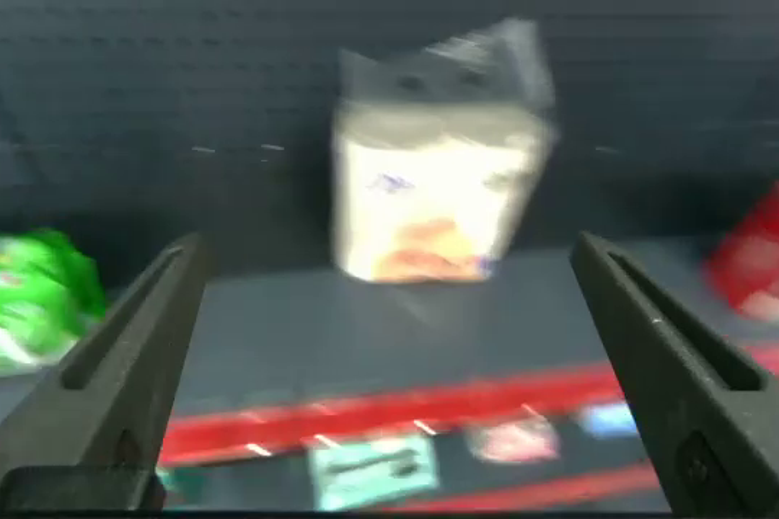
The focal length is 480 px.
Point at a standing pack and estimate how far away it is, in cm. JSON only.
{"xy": [439, 165], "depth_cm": 37.5}
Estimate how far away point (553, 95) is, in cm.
60.5
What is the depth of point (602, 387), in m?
0.444
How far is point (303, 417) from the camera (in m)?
0.398
